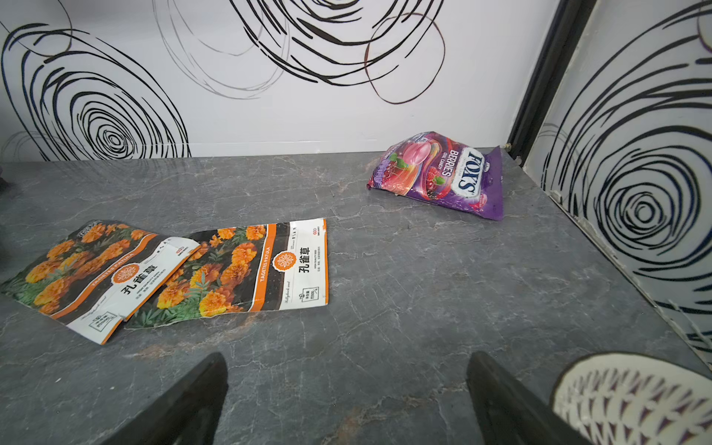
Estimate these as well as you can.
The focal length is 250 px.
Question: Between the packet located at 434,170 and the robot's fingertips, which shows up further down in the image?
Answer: the robot's fingertips

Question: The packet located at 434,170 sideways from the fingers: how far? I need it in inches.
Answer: 4.3 in to the right

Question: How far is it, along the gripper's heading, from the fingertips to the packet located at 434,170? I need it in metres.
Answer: 0.259 m

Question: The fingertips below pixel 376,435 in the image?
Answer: no

